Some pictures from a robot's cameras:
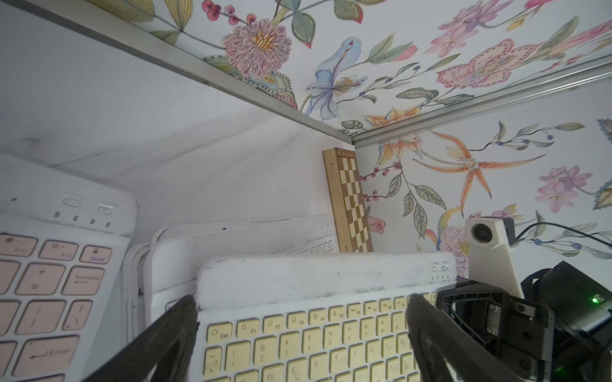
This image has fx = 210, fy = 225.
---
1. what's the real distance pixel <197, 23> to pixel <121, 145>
About 14.0 cm
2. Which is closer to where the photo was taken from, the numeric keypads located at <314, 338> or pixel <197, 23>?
The numeric keypads located at <314, 338>
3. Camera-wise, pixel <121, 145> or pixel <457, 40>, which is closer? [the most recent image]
Pixel <121, 145>
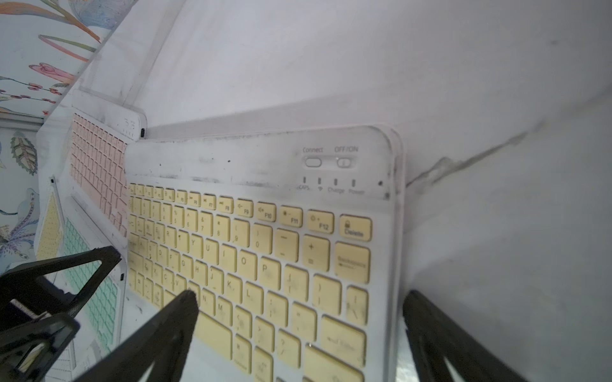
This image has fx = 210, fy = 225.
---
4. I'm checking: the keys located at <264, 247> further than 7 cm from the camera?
Yes
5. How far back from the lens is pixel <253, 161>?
About 12.2 cm
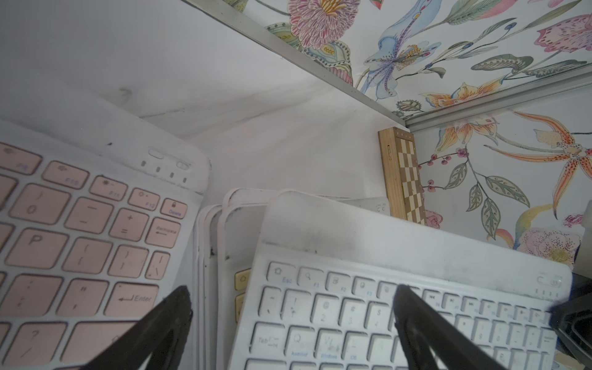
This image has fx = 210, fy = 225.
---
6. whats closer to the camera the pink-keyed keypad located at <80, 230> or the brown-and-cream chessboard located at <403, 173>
The pink-keyed keypad
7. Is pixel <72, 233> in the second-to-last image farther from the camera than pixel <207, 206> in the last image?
Yes
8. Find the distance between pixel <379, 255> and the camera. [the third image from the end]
About 17.5 cm
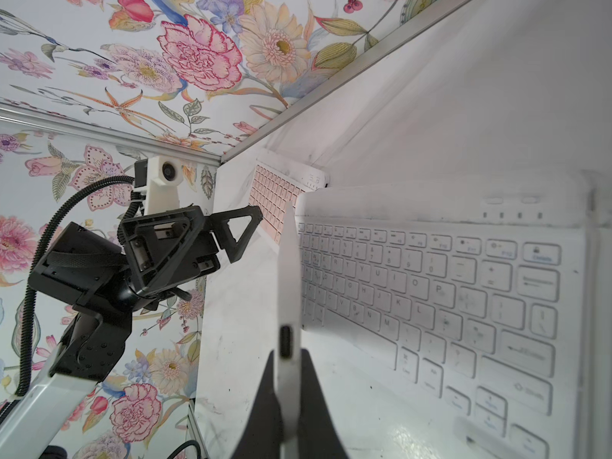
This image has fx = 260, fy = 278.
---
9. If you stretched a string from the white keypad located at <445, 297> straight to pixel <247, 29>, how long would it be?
About 36.1 cm
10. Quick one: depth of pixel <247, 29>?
About 32.2 cm
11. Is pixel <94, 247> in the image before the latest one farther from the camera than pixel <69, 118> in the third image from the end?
No
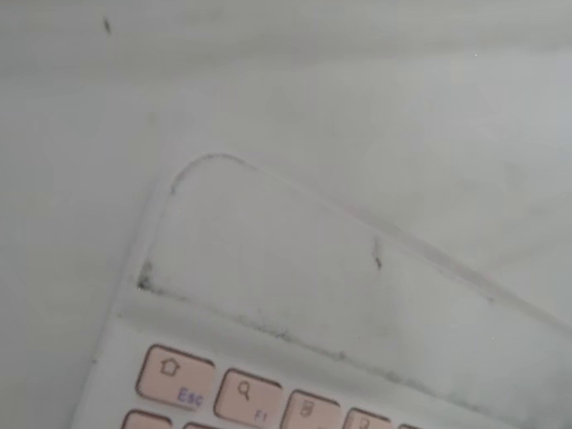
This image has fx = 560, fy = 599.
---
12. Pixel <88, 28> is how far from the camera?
About 9.7 cm
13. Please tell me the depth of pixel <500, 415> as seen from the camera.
About 15.4 cm
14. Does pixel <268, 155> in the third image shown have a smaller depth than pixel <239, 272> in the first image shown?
No
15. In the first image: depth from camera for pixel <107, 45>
About 16.0 cm
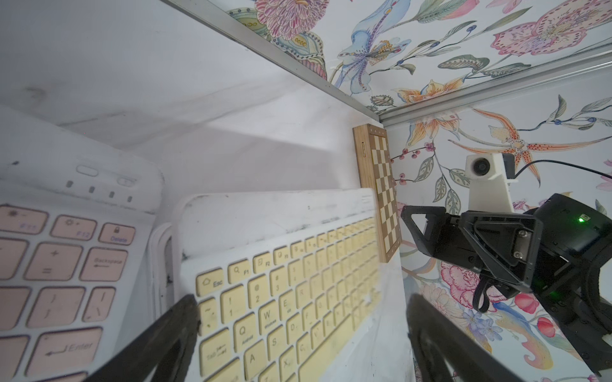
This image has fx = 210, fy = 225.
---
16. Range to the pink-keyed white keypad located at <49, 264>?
About 9.4 cm
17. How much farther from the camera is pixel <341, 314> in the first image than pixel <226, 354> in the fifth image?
4.5 cm
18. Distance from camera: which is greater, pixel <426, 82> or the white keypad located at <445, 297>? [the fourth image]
Pixel <426, 82>
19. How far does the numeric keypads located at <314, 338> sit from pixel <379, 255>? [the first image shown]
About 7.6 cm
